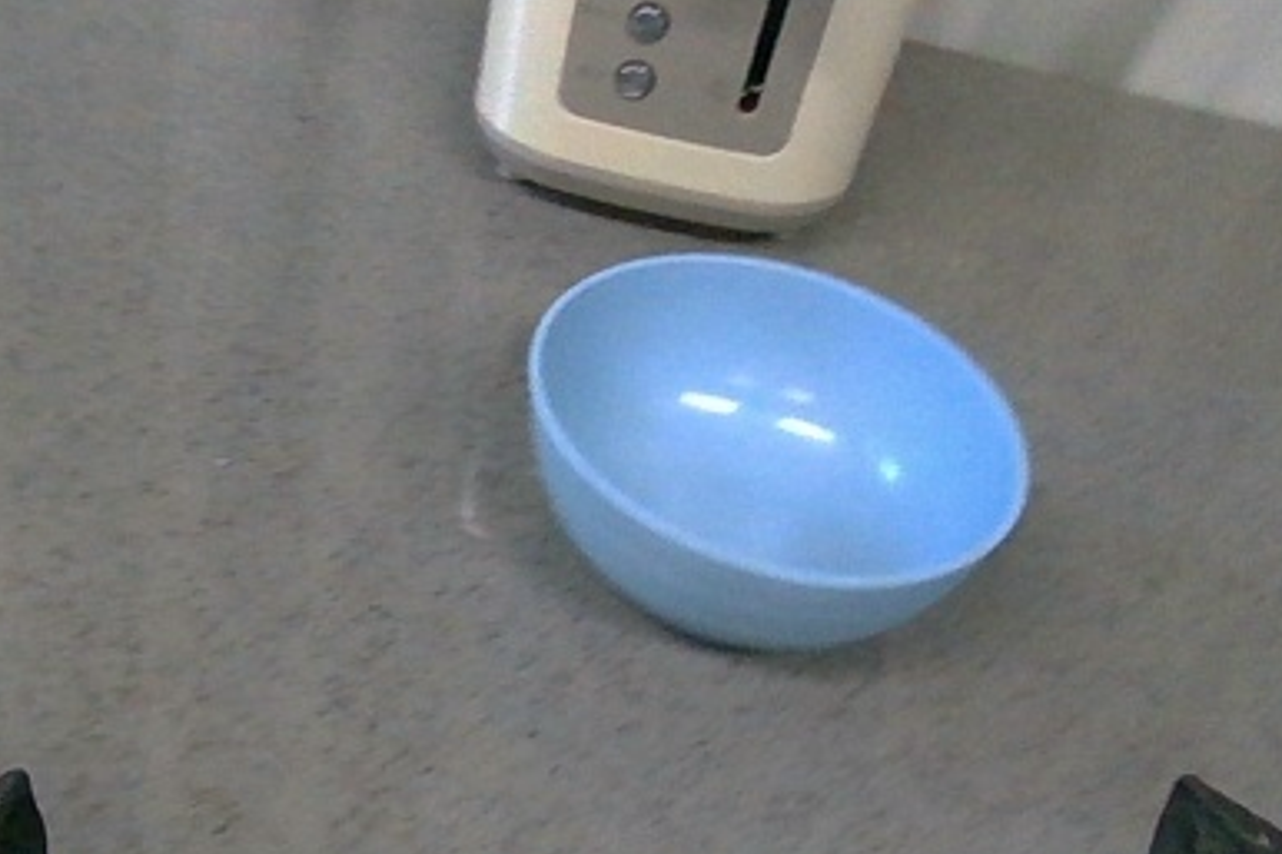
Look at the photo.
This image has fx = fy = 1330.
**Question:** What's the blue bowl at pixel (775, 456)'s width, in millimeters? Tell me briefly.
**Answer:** The width of the blue bowl at pixel (775, 456) is 131 millimeters.

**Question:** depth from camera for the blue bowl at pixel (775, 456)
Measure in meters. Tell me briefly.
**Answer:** The camera sees the blue bowl at pixel (775, 456) at a depth of 0.407 meters.

